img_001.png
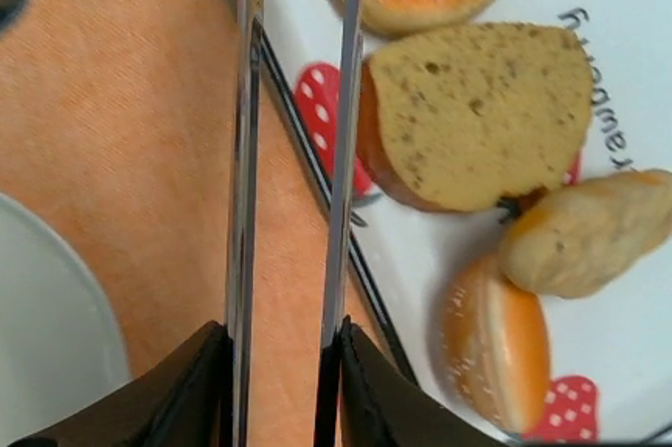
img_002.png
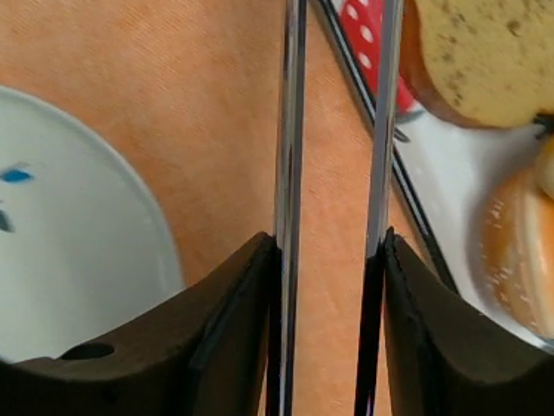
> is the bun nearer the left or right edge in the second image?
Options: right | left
right
